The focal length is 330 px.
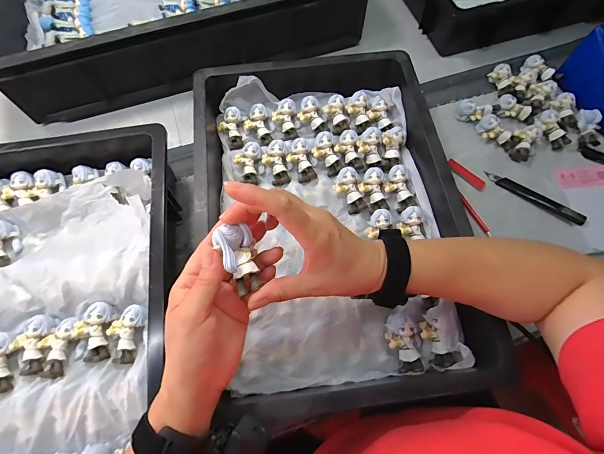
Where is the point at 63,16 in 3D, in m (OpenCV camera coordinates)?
(-0.432, -0.382, 0.600)

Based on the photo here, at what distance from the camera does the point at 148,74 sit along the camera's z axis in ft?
1.697

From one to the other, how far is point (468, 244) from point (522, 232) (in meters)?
0.202

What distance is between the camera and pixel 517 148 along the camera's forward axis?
1.596 ft

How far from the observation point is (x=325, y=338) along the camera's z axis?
37.9 centimetres

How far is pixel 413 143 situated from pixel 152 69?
1.348 feet

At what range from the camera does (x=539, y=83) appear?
1.685 ft

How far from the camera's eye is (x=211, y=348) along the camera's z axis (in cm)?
25.5

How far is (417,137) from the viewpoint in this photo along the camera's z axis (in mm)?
447

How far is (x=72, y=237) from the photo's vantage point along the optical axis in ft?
1.391

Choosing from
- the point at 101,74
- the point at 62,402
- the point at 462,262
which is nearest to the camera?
the point at 462,262

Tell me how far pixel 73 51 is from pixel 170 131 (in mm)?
157

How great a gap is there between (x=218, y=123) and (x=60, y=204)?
0.236 metres

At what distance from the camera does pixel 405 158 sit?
472 mm

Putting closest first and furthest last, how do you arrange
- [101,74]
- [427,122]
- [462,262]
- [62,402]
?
[462,262] < [62,402] < [427,122] < [101,74]

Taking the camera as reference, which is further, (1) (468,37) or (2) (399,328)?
(1) (468,37)

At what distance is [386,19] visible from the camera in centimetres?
65.4

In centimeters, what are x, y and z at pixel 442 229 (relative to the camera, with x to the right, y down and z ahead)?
(17.3, 0.3, 40.6)

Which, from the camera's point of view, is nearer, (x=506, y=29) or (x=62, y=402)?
(x=62, y=402)

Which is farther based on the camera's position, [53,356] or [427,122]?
[427,122]

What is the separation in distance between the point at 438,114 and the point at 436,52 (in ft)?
0.472

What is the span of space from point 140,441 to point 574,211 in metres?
0.540

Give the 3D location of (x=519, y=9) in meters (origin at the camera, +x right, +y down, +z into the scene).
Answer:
(0.363, -0.363, 0.551)
